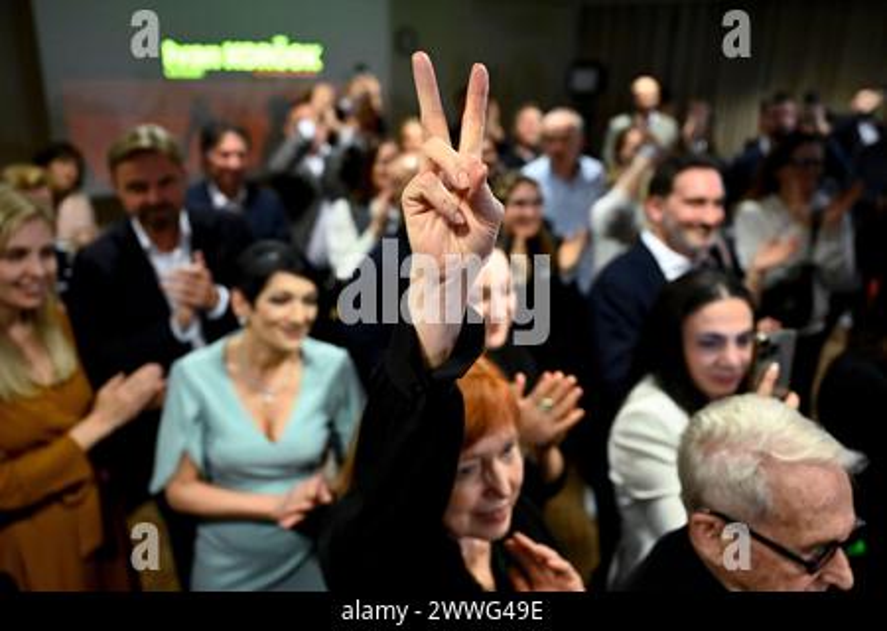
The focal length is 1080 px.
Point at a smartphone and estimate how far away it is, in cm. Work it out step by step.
Pixel: (777, 355)
Opposite edges: (775, 332), (775, 395)
Span in the image = 395 - 332 = 63 px
Real span: about 9.3 cm
Distance from the camera = focal length * real span / span in the image = 1080 * 9.3 / 63 = 159.4 cm
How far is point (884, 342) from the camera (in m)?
1.92
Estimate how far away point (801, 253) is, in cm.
234.1
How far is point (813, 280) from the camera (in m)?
2.26
